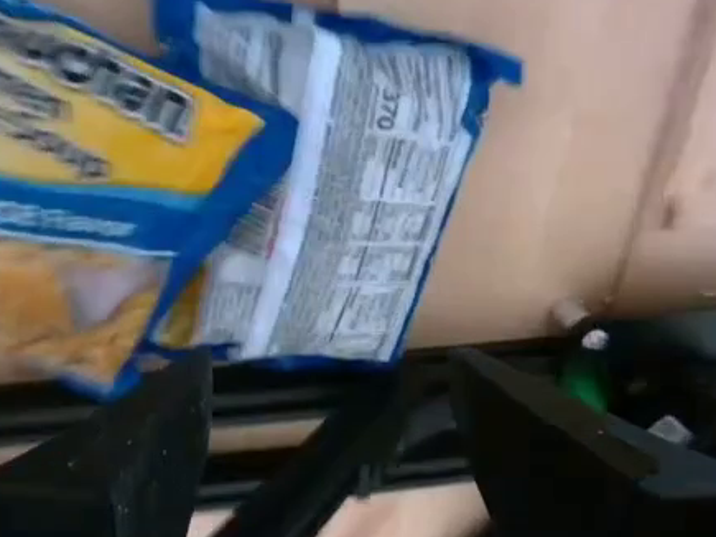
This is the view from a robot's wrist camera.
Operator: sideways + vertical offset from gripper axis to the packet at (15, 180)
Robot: left 8.8 cm / up 2.8 cm
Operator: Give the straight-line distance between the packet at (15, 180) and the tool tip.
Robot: 10.7 cm
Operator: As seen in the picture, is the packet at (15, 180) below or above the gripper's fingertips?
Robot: above
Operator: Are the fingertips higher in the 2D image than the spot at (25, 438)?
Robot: yes
